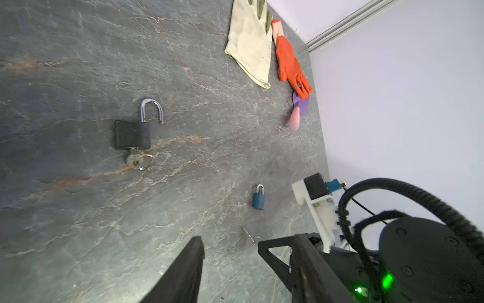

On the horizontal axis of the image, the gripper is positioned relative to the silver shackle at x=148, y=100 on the right.
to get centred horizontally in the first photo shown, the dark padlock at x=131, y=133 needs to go right.
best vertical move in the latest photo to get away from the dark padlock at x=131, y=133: down
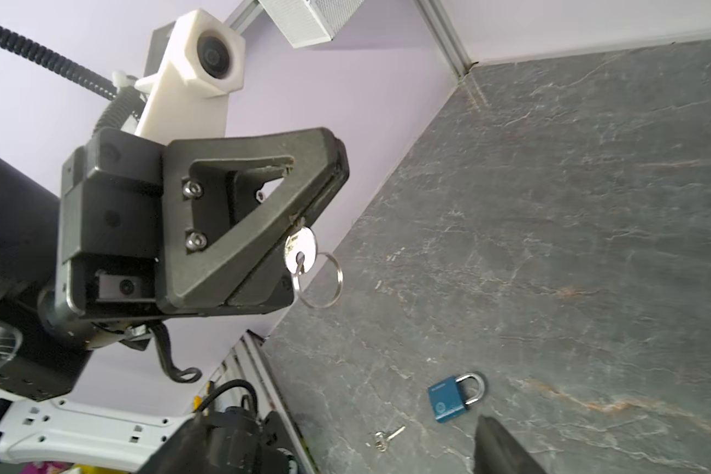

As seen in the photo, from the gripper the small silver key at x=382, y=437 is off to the right.
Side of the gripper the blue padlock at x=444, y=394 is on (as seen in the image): right
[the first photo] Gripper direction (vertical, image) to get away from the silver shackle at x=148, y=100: down.
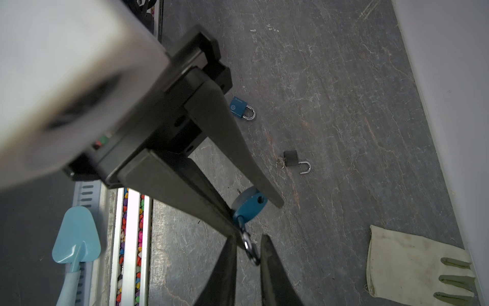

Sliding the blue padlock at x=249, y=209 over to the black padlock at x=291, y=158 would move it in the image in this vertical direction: up.
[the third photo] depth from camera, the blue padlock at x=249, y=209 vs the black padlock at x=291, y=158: closer
